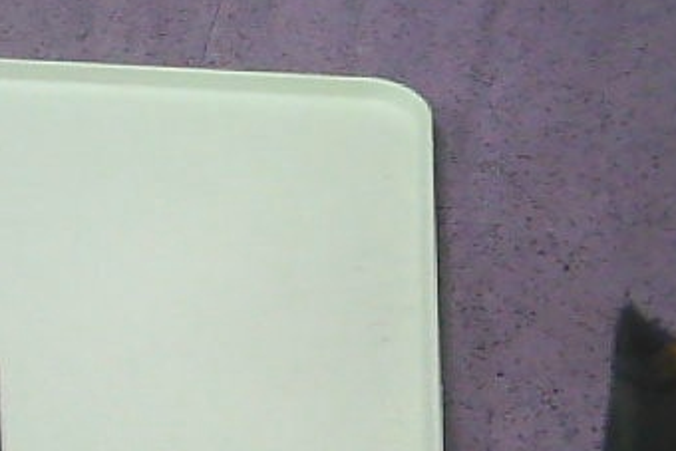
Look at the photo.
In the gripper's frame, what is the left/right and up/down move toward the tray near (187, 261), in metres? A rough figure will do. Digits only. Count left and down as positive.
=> 0.04, 0.12
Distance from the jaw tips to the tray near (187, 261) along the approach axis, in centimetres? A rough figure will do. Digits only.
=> 28
